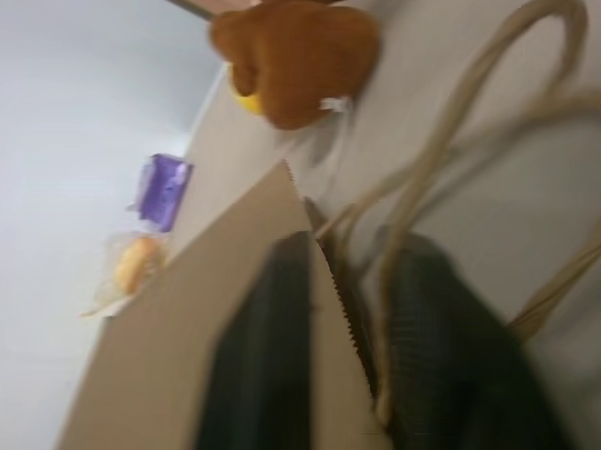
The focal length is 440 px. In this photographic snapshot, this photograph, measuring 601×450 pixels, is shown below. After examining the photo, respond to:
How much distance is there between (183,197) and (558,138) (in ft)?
1.98

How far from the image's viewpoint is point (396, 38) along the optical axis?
0.633 ft

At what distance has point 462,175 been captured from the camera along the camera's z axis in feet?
0.40

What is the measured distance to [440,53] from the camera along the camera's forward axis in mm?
153

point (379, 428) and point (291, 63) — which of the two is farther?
point (291, 63)

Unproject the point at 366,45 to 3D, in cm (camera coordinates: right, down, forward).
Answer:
(3.1, -8.6, 20.7)

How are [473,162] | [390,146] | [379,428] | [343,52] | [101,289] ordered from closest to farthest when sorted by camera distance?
[379,428] < [473,162] < [390,146] < [343,52] < [101,289]

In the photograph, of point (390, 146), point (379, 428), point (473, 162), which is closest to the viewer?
point (379, 428)

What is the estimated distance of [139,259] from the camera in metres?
0.63

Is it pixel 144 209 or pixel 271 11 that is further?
pixel 144 209

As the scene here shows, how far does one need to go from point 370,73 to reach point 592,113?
0.13m

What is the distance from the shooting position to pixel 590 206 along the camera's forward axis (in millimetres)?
83

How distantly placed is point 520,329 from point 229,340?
0.06m

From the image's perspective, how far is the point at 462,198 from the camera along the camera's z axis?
118 mm

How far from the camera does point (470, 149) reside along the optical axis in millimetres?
121

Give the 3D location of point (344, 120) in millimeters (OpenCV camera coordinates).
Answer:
(22, -52, 216)

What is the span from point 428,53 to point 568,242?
10.4cm

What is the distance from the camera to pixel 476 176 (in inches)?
4.59

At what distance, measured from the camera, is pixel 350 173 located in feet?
0.62

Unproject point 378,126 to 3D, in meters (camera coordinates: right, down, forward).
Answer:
(0.032, -0.041, 0.182)
